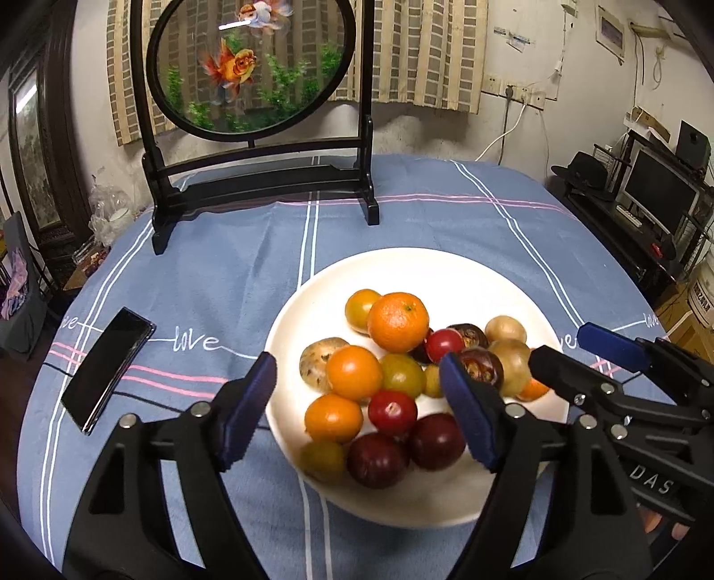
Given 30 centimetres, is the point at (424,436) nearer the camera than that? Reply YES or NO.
YES
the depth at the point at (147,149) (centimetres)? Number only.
29.0
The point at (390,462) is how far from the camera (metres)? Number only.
0.135
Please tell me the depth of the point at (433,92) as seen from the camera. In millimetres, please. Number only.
698
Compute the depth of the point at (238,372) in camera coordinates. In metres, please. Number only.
0.210
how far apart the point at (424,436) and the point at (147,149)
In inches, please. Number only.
19.2
